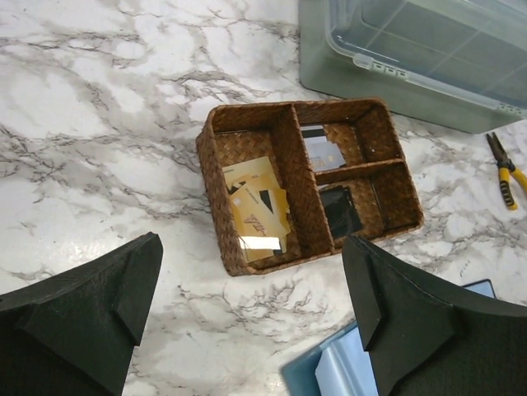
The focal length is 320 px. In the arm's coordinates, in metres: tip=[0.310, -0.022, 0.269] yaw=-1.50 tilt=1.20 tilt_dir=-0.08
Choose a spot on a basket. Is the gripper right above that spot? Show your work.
Basket: at (244, 132)
Where the gripper would land: (181, 279)
Gap right in the picture ≈ 0.069 m
Gap up in the picture ≈ 0.200 m
Picture right, in the arm's axes = (cos(yaw), sin(yaw)) = (cos(-1.50), sin(-1.50)) = (0.071, -0.997)
Picture up, in the arm's axes = (-sin(yaw), cos(yaw)) = (0.997, 0.071)
Move = gap right × picture right + gap up × picture up = 0.069 × (0.071, -0.997) + 0.200 × (0.997, 0.071) = (0.204, -0.055) m
New position = tip + move = (0.310, -0.022) + (0.204, -0.055) = (0.514, -0.077) m
Distance to move = √(0.204² + (-0.055)²) = 0.211 m
Lined up (within 0.02 m)? 0.211 ≥ 0.02, so no
